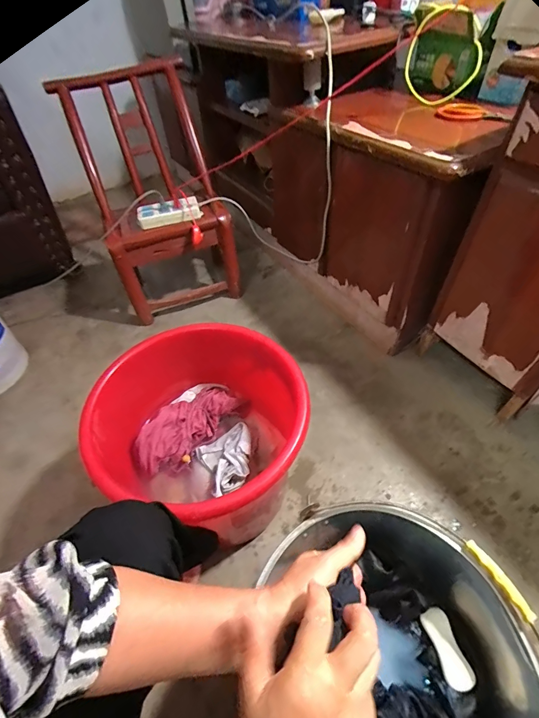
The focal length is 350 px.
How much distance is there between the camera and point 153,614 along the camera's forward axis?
281mm

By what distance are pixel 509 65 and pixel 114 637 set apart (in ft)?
2.823

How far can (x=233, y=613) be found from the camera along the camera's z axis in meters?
0.297

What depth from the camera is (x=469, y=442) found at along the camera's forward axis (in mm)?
852

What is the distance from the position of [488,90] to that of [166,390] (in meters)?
0.997

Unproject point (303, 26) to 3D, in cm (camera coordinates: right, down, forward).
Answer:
(11.2, -108.7, 114.3)

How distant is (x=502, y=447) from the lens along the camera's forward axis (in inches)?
33.15

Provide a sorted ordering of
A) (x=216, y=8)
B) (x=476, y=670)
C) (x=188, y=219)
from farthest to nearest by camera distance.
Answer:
1. (x=216, y=8)
2. (x=188, y=219)
3. (x=476, y=670)

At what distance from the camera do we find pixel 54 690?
0.798ft

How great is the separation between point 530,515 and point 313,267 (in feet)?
2.861

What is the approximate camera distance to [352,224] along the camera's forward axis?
102.0 centimetres

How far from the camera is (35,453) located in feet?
2.881

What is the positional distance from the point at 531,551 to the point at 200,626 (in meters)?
0.731

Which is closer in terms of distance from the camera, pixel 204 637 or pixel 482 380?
pixel 204 637

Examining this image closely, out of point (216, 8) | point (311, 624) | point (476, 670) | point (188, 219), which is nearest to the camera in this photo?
point (311, 624)

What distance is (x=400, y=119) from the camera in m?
0.932

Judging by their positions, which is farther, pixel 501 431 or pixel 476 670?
pixel 501 431

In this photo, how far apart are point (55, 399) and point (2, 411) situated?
0.458ft

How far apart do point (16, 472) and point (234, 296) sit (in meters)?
0.813

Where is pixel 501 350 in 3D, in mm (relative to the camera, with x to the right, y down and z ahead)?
(500, -19, 755)

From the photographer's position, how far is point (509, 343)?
73.4cm

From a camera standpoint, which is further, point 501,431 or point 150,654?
point 501,431

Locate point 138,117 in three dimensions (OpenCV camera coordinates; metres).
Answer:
(-0.403, -0.745, 1.077)
